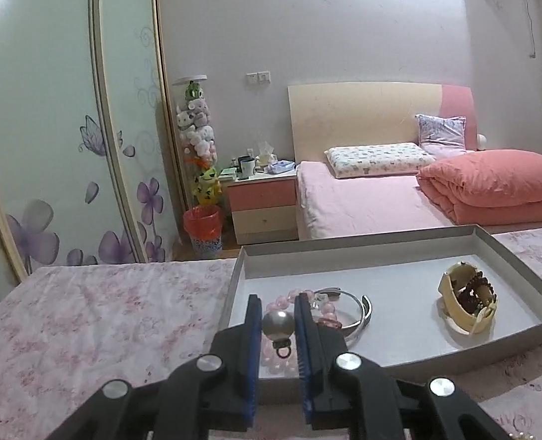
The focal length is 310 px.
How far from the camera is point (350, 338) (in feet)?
0.818

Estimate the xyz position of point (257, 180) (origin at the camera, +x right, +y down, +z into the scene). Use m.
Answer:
(-0.087, -0.246, 1.905)

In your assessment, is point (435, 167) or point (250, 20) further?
point (250, 20)

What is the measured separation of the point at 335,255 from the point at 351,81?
197.1 centimetres

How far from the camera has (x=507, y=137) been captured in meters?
2.008

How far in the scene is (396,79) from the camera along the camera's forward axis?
1.943 meters

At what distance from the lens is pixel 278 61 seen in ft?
6.393

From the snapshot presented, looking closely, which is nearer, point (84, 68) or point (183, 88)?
point (84, 68)

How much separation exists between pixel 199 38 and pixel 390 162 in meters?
1.570

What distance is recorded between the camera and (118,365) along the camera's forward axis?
24.4 centimetres

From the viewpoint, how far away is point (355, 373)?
7.0 cm

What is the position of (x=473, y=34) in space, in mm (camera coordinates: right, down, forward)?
(1624, -1529, 1738)

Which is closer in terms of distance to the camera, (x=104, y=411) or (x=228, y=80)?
(x=104, y=411)

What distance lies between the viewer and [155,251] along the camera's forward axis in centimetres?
174.4

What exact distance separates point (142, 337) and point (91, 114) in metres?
1.294

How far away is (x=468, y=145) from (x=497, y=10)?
4.515 ft

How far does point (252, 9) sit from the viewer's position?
180.6 cm
